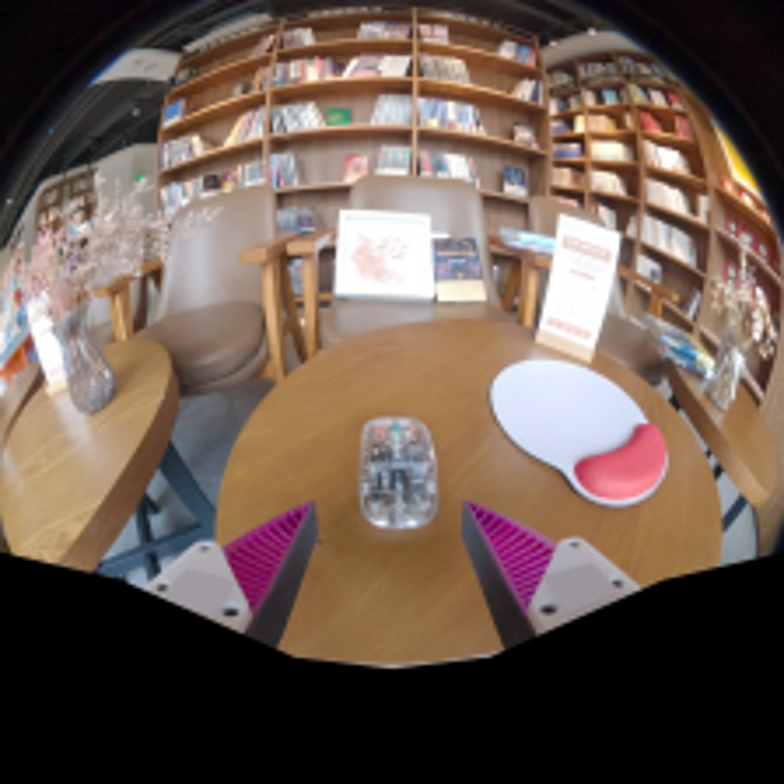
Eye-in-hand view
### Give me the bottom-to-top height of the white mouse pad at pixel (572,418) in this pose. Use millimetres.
19 millimetres

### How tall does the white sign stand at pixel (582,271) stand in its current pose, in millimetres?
210 millimetres

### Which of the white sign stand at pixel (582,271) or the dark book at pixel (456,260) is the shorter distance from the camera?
the white sign stand

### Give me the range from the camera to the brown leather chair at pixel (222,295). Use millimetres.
902 millimetres

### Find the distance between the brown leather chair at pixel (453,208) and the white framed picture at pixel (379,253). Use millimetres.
321 millimetres

